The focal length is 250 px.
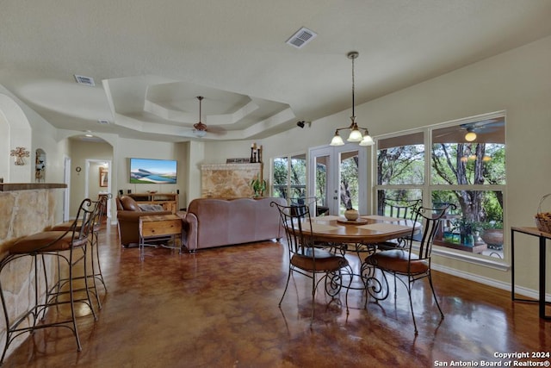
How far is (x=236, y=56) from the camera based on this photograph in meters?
3.01

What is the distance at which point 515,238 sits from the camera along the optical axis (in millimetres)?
2752

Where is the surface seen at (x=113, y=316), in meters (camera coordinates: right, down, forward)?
(-1.38, 1.13, 2.13)

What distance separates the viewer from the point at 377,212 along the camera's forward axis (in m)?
4.36

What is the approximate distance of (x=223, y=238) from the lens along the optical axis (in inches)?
174

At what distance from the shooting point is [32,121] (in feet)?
16.1

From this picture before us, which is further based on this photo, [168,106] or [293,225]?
[168,106]

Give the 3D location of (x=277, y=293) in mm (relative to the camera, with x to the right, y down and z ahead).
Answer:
(22, 1141, 2617)

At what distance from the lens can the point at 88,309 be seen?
2.23 metres

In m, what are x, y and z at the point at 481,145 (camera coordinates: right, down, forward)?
(2.57, -0.48, 3.13)

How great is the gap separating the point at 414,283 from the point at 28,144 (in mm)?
6894

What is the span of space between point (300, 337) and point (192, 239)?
276 cm

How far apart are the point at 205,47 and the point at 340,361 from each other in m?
3.16

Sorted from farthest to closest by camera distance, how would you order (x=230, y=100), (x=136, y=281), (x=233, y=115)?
(x=233, y=115) → (x=230, y=100) → (x=136, y=281)

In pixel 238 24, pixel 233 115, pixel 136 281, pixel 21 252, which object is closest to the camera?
pixel 21 252

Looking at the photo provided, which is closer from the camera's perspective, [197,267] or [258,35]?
[258,35]

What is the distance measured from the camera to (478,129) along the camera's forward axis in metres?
3.16

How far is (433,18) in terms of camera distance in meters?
2.28

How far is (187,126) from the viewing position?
7.23 meters

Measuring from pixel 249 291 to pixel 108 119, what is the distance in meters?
5.20

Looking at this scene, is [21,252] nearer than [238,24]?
Yes

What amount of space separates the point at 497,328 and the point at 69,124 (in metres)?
8.25

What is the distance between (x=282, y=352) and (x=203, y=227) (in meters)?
2.86
